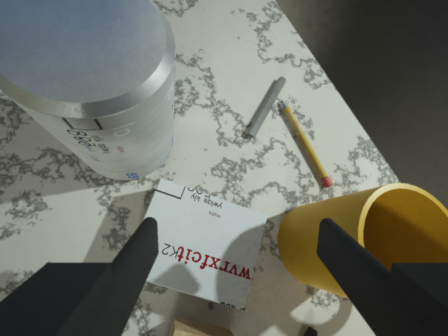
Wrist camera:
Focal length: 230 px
how far do my fingers have to go to hit the box at x=204, y=244, each way
Answer: Should be 1.9 cm to the left, 2.6 cm down and 3.8 cm forward.
image from the wrist: is it up or down to get on the pen at x=307, y=145
Answer: Up, toward the pen at x=307, y=145.
If we only count the gripper's forward direction, how far is the driver bit at x=266, y=108 from the fingertips?
Answer: That'd be 12.9 cm.
What planar move lines the claw up with the driver bit at x=266, y=108, no forward motion?
Answer: It needs 3.7 cm to the right and 6.6 cm up.
